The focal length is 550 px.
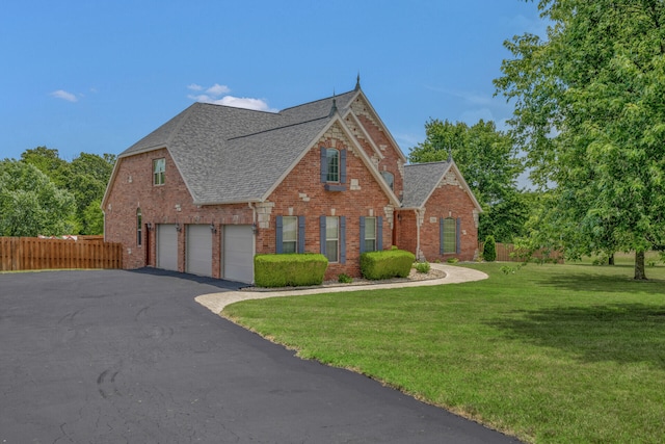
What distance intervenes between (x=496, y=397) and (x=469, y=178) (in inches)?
1754

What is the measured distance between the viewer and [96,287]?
834 inches

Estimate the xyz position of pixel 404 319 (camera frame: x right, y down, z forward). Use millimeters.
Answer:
(1865, 2522, 14195)

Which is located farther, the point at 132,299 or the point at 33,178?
the point at 33,178

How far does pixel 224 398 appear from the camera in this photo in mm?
7871

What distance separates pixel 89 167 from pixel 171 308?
66752 millimetres

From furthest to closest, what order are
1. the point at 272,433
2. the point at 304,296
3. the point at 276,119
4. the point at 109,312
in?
the point at 276,119
the point at 304,296
the point at 109,312
the point at 272,433

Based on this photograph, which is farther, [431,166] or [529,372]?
[431,166]

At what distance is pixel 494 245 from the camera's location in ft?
131

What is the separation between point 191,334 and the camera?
12.5 metres

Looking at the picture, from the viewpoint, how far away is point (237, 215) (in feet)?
73.4

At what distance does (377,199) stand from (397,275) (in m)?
3.60

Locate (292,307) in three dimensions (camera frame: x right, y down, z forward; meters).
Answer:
(-1.17, 2.50, 16.12)

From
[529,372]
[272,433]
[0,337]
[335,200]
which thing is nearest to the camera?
[272,433]

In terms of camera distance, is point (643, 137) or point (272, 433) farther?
point (643, 137)

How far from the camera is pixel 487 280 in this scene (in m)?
25.6

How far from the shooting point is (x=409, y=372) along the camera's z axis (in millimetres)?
8945

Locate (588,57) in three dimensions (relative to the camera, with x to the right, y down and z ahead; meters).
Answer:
(6.13, -3.93, 13.16)

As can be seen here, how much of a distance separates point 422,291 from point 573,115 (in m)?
8.92

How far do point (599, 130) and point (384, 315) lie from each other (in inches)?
276

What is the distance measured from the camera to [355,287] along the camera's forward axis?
2222 cm

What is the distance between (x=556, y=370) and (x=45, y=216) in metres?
41.6

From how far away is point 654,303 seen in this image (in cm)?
1886
